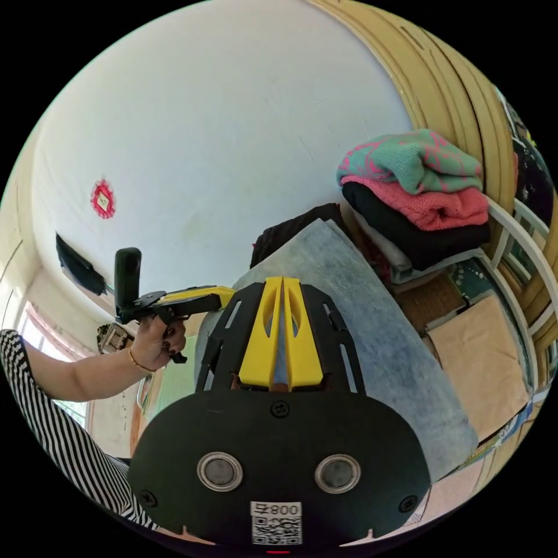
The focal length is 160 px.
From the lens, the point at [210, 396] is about 4.6cm away.
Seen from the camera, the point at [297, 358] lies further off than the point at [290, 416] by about 2.5cm.
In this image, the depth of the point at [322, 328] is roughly 7.8cm.
